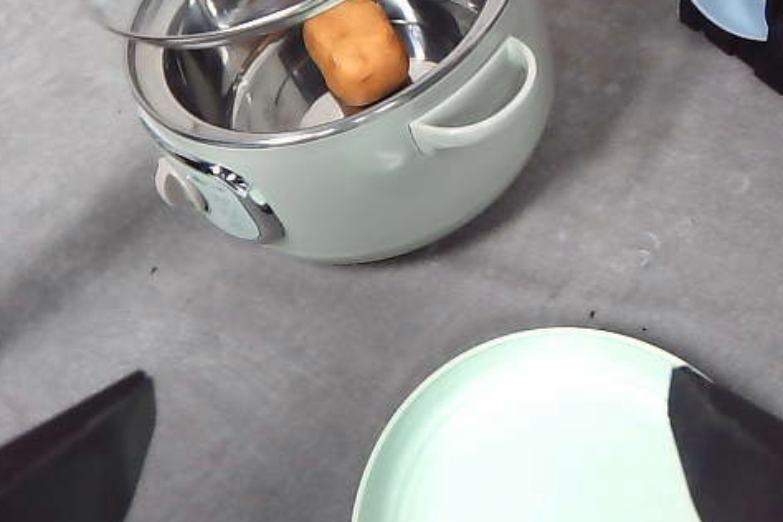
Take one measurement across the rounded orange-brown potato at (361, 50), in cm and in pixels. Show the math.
Physical size ≈ 5.4 cm
Edge pixels: (320, 72), (398, 32)
Apparent size = √((398 - 320)² + (72 - 32)²) = 88 px
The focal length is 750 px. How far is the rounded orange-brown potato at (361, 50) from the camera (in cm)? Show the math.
Depth = focal length × physical size / apparent size = 750 × 5.4 / 88 = 46.0 cm
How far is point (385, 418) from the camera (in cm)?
41.0
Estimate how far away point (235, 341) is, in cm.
46.6
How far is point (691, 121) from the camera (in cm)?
46.5
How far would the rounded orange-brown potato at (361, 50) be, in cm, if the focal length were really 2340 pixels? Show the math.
Depth = focal length × physical size / apparent size = 2340 × 5.4 / 88 = 143.6 cm
